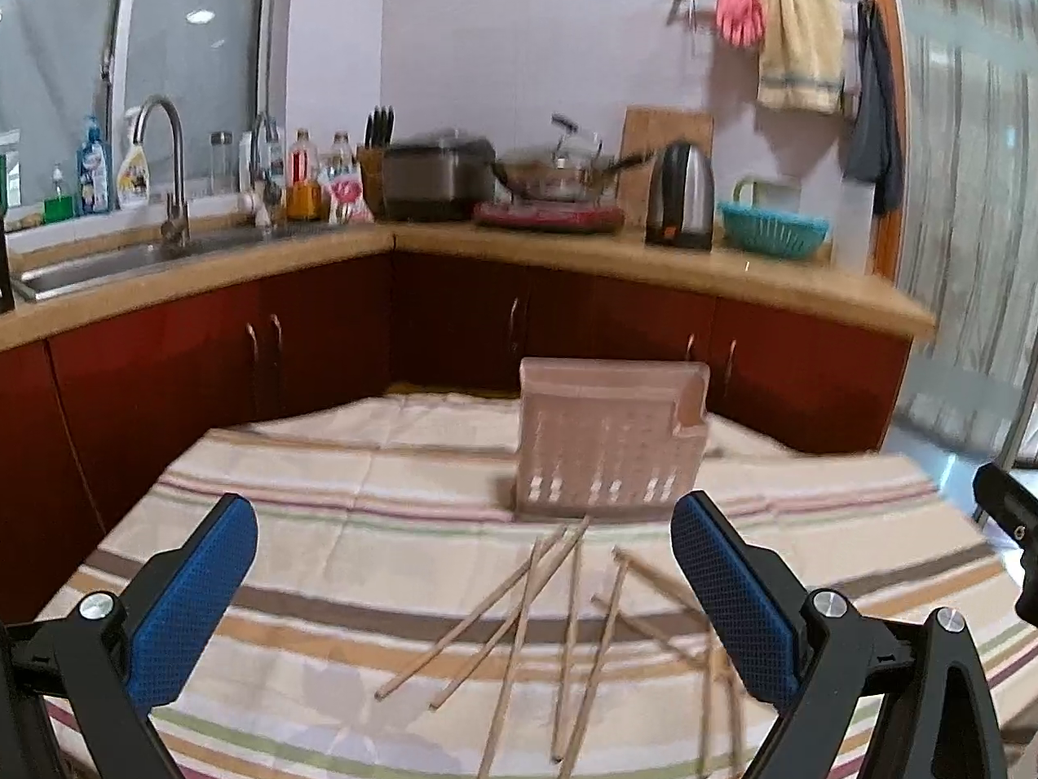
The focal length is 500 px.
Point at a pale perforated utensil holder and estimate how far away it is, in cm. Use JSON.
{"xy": [612, 436], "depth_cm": 42.7}
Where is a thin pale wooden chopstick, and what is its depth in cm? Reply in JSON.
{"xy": [481, 609], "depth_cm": 35.9}
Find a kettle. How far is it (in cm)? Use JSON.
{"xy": [680, 212], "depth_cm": 90.5}
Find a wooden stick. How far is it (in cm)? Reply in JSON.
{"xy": [608, 631], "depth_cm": 33.0}
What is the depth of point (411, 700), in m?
0.28
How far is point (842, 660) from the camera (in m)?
0.05
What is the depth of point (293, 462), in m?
0.55
